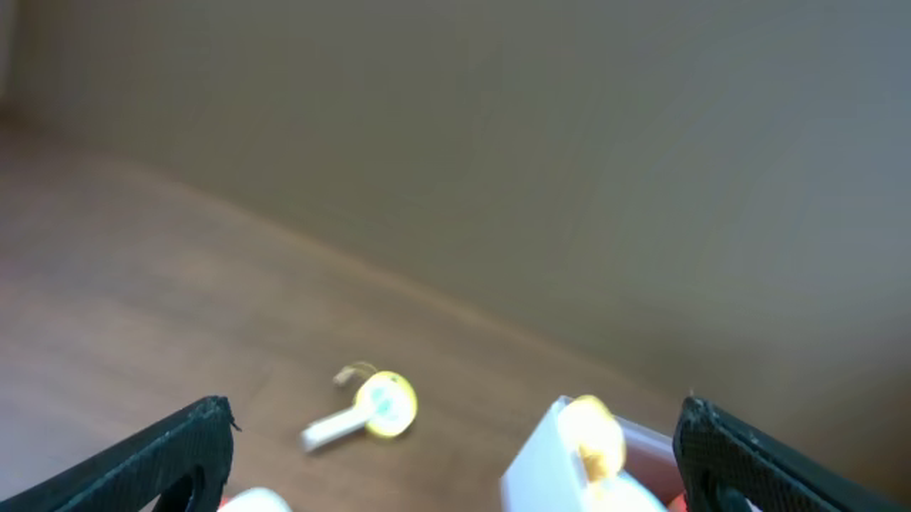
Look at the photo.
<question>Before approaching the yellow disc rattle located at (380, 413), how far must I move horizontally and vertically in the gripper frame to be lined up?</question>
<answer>6.1 cm to the left / 20.2 cm down</answer>
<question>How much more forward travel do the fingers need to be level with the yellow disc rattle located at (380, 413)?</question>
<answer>20.5 cm</answer>
